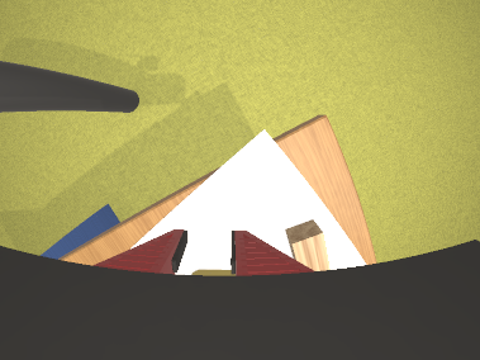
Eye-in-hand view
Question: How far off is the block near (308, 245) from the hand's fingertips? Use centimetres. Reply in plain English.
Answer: Roughly 15.4 cm.

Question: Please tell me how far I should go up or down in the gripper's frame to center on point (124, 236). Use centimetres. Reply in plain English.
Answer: 8.1 cm down in the tool frame.

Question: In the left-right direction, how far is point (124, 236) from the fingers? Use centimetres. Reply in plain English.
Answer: Best guess: 11.8 cm left.

